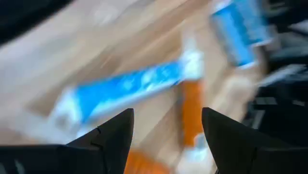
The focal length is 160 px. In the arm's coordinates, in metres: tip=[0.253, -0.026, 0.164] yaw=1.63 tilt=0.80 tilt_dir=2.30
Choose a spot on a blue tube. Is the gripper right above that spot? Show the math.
Blue tube: at (130, 89)
Going straight down, the gripper lands at: (101, 111)
Error right in the picture ≈ 0.038 m
Error up in the picture ≈ 0.032 m
Picture right, in the arm's axes = (cos(yaw), sin(yaw)) = (cos(1.63), sin(1.63)) = (-0.059, 0.998)
Picture up, in the arm's axes = (-sin(yaw), cos(yaw)) = (-0.998, -0.059)
Move = error right · picture right + error up · picture up = 0.038 · (-0.059, 0.998) + 0.032 · (-0.998, -0.059) = (-0.034, 0.036) m
New position = tip + move = (0.253, -0.026) + (-0.034, 0.036) = (0.219, 0.010) m
Distance to move = √((-0.034)² + 0.036²) = 0.050 m
Lined up (within 0.02 m)? 0.050 ≥ 0.02, so no
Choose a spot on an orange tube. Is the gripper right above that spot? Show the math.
Orange tube: at (193, 111)
Going straight down, the gripper lands at: (101, 111)
Error right in the picture ≈ 0.187 m
Error up in the picture ≈ -0.004 m
Picture right, in the arm's axes = (cos(yaw), sin(yaw)) = (cos(1.63), sin(1.63)) = (-0.059, 0.998)
Picture up, in the arm's axes = (-sin(yaw), cos(yaw)) = (-0.998, -0.059)
Move = error right · picture right + error up · picture up = 0.187 · (-0.059, 0.998) + (-0.004) · (-0.998, -0.059) = (-0.007, 0.187) m
New position = tip + move = (0.253, -0.026) + (-0.007, 0.187) = (0.246, 0.161) m
Distance to move = √((-0.007)² + 0.187²) = 0.187 m
Lined up (within 0.02 m)? 0.187 ≥ 0.02, so no
